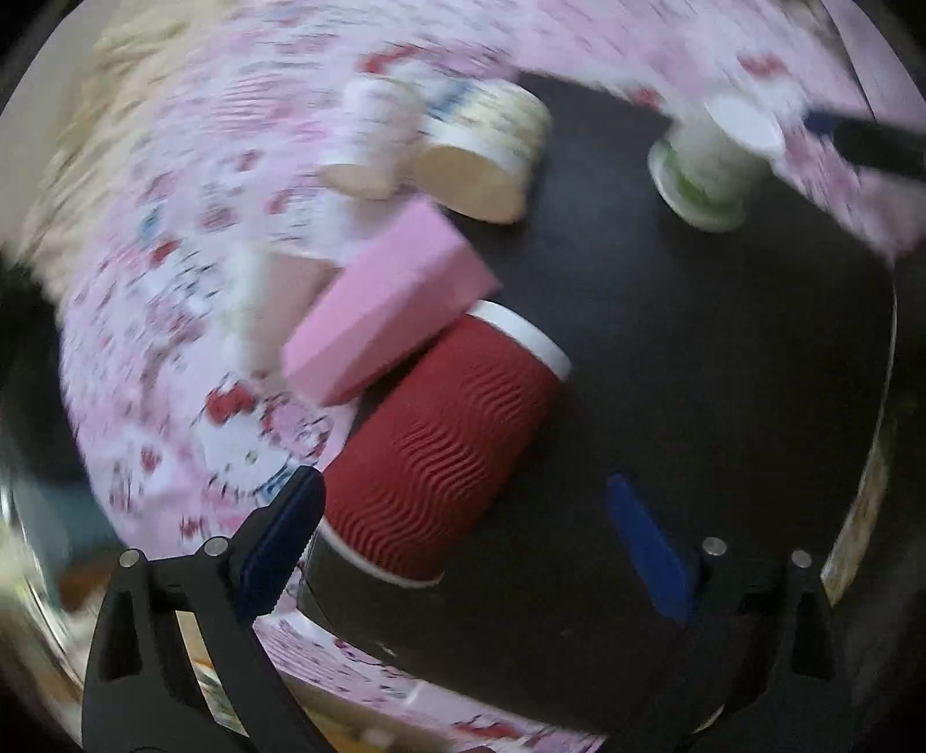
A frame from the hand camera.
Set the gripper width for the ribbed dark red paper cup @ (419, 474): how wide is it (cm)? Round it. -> 7 cm.
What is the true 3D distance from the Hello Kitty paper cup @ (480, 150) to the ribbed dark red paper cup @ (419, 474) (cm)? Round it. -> 15 cm.
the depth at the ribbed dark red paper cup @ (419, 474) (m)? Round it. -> 0.14 m.
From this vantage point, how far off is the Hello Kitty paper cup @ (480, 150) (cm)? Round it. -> 15 cm.
